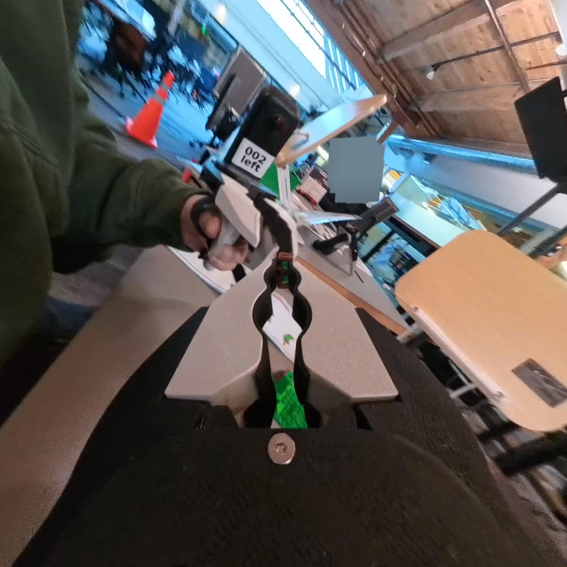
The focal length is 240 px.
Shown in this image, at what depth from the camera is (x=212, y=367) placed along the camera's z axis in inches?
2.84

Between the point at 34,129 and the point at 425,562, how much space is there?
29.5 centimetres

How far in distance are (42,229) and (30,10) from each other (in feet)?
0.456

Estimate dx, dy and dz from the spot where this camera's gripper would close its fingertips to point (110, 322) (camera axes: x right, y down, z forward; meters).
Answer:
(-0.180, 0.054, 0.095)

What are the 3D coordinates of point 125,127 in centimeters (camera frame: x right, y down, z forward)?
(-169.1, -167.2, 254.4)

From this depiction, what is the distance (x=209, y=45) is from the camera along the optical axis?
462.2 cm

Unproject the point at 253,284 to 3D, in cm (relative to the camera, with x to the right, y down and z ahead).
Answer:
(-1.4, 0.0, 11.0)

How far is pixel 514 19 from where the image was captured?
8.678 ft

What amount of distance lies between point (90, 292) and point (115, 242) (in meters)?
0.967

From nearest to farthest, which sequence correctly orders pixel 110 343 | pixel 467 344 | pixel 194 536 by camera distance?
pixel 194 536, pixel 110 343, pixel 467 344

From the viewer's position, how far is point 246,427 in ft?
0.857

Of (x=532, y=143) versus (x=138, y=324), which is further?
(x=532, y=143)

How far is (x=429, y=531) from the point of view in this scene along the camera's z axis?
40mm

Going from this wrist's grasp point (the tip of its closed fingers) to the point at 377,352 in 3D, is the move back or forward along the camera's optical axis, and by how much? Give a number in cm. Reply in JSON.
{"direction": "back", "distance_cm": 7.7}

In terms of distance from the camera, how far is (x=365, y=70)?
4.891 meters

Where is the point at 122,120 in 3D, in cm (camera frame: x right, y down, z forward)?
(-178.5, -181.5, 264.6)

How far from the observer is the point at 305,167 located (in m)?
1.697

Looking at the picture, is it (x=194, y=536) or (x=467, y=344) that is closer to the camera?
(x=194, y=536)

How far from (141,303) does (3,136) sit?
19.0 centimetres

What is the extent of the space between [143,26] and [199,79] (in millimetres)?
995

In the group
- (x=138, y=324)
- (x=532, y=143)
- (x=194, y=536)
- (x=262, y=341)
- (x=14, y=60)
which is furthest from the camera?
(x=532, y=143)

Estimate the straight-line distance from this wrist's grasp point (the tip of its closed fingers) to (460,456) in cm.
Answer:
12.0

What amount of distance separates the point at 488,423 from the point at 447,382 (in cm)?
56.3

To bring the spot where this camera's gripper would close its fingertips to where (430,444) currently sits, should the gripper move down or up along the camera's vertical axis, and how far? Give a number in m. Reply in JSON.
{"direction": "down", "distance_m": 0.050}

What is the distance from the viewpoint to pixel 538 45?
8.873ft

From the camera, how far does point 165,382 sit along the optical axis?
68 mm

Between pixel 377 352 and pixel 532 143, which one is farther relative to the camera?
pixel 532 143
